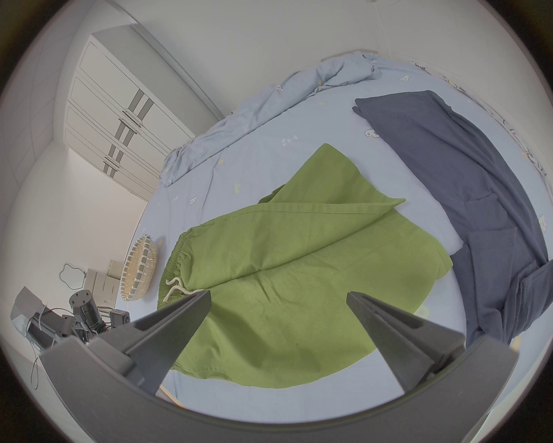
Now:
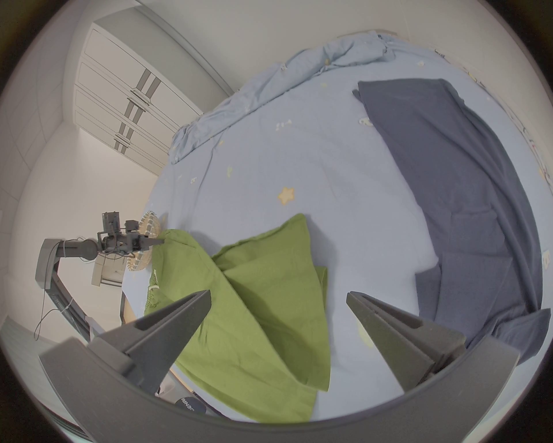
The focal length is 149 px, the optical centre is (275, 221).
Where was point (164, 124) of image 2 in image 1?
[155, 147]
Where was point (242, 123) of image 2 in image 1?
[243, 142]
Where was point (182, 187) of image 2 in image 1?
[180, 209]
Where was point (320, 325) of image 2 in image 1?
hidden
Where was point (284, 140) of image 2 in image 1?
[295, 154]
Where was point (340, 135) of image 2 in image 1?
[351, 147]
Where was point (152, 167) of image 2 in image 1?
[141, 192]
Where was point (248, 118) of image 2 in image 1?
[249, 137]
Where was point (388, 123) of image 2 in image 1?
[392, 133]
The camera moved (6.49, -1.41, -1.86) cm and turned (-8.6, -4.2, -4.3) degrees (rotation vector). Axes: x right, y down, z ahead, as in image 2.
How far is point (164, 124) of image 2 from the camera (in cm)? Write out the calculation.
Match in image 1: (155, 147)
Lens distortion: too large to triangulate
Depth ≈ 108.6 cm
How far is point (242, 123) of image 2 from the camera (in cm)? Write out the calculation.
Match in image 1: (243, 142)
Lens distortion: too large to triangulate
Depth ≈ 51.9 cm
